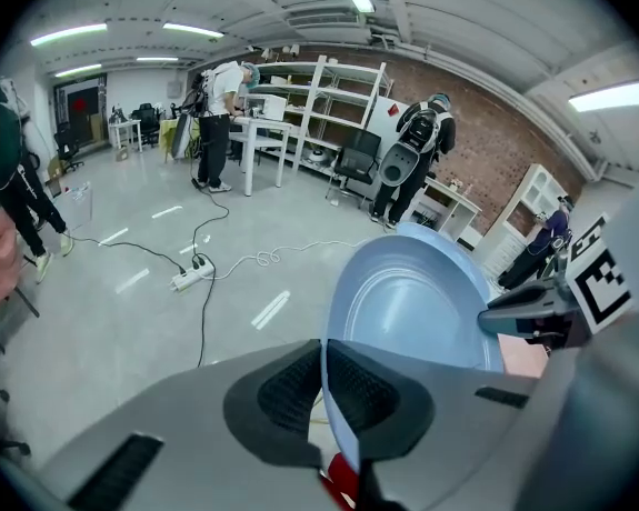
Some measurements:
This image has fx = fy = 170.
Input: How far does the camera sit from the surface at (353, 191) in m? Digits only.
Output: 2.56
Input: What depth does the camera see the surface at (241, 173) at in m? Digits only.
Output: 2.07
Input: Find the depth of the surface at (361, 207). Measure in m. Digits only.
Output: 2.18
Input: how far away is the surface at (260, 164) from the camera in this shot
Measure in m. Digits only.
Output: 2.54
